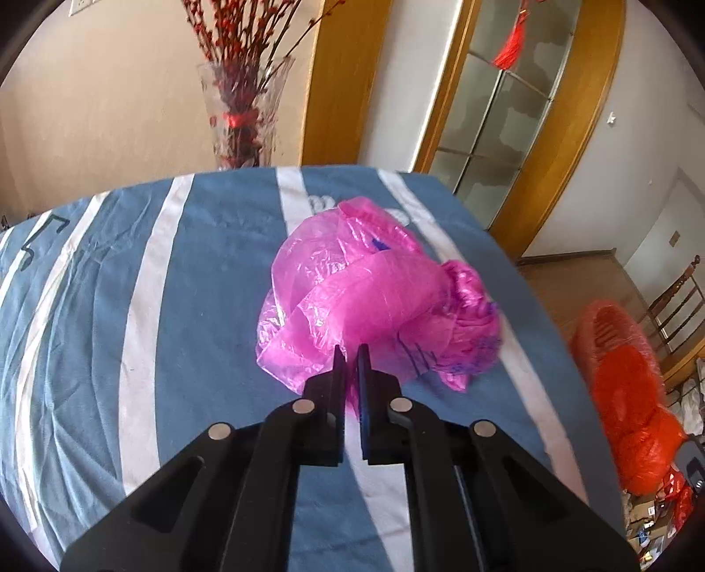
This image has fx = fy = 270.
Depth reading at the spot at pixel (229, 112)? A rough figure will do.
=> 0.27 metres.
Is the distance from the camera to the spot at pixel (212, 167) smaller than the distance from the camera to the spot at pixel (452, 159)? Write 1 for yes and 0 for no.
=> 1
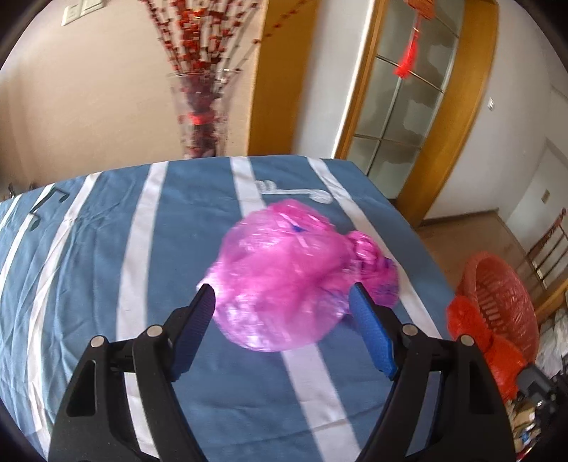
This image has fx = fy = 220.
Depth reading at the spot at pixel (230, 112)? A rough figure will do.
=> 0.61 metres.
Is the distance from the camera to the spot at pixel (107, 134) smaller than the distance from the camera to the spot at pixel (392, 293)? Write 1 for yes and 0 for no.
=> 0
